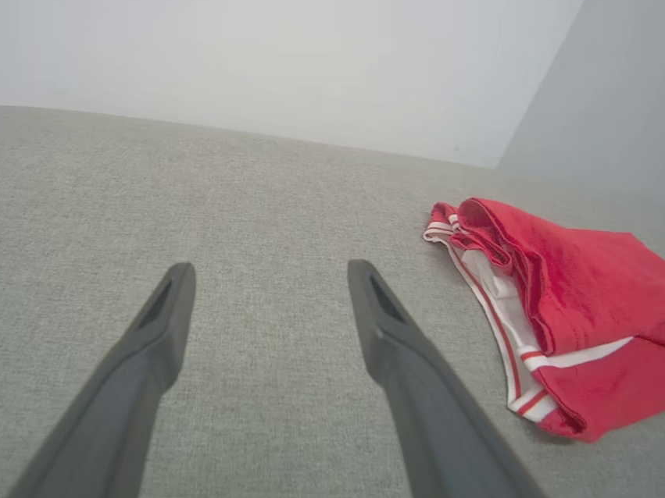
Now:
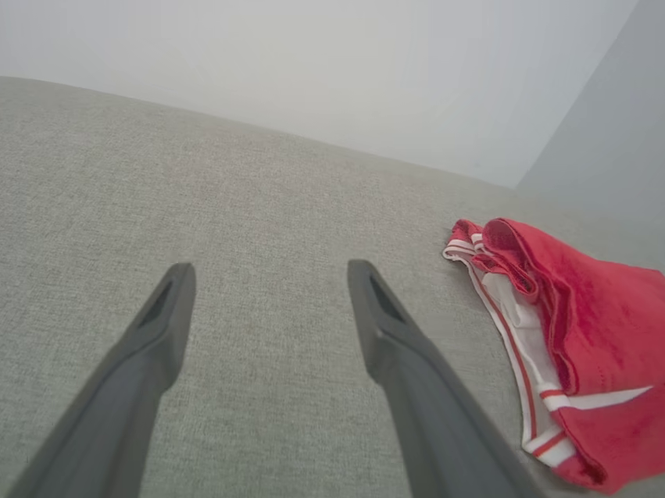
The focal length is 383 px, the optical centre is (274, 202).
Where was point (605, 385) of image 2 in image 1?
[579, 342]
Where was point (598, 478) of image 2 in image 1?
[579, 428]
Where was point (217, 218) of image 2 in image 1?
[208, 224]
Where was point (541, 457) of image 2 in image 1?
[525, 414]
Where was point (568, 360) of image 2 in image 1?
[544, 323]
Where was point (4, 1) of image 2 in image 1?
out of view
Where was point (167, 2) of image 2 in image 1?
[141, 18]
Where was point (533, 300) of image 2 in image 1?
[508, 271]
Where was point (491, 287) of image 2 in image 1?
[470, 263]
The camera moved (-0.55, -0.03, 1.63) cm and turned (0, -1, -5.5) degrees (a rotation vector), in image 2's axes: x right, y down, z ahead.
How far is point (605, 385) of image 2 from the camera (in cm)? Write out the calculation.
Same point in image 1: (579, 342)
Lens distortion: too large to triangulate
Depth by eye ~ 19.6 cm
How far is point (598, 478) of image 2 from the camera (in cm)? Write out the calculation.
Same point in image 1: (579, 428)
Lens distortion: too large to triangulate
Depth by eye ~ 17.7 cm
